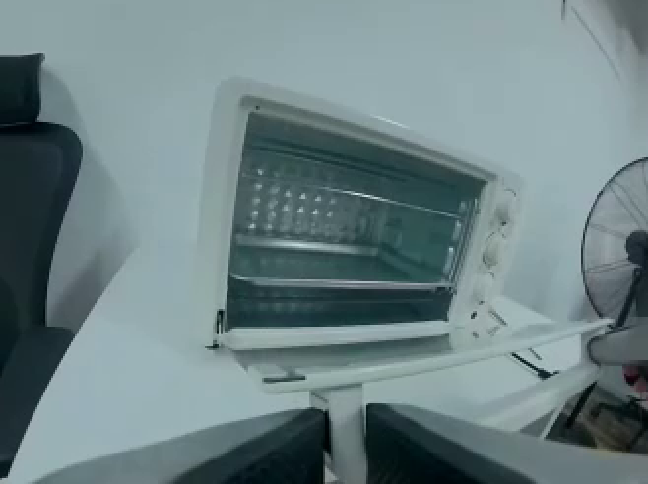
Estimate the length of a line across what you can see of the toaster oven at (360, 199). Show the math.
Actual size ~ 24.9 cm
Edges: (342, 343), (371, 119)
Apparent size = sqrt((371 - 342)**2 + (343 - 119)**2) = 226 px
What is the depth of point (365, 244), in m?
0.586
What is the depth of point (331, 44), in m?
0.650
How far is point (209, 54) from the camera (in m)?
0.545
